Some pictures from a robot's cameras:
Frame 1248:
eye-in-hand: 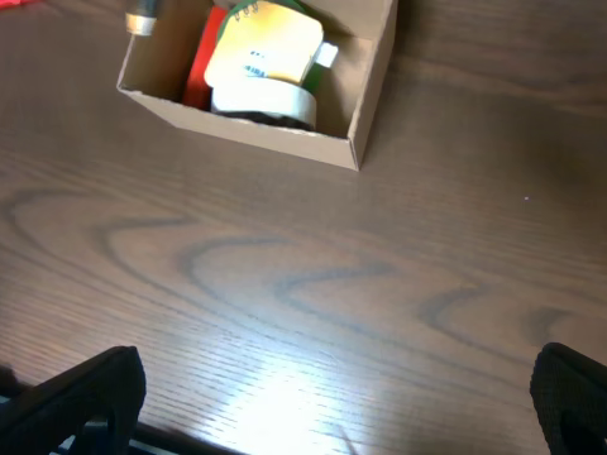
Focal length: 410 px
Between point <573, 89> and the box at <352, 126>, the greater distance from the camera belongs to point <573, 89>.
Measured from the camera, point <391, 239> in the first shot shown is 37.6 centimetres away.
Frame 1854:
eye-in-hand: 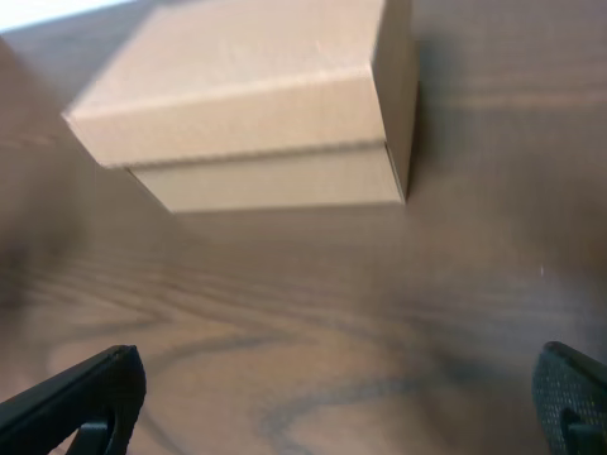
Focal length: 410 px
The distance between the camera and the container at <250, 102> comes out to 21.2 centimetres.
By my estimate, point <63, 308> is 32.4 centimetres from the camera.
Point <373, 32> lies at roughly 19.8 centimetres from the camera.
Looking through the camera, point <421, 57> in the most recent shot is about 34.4 centimetres away.
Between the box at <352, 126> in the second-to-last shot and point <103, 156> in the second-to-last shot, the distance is 28.3 centimetres.
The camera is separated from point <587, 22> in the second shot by 29.6 centimetres.
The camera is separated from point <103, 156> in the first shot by 44.0 centimetres.
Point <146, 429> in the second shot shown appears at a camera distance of 23.9 centimetres.
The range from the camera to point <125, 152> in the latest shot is 26.8 centimetres.
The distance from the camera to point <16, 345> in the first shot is 43.7 centimetres.
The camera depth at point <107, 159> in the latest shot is 27.6 centimetres.
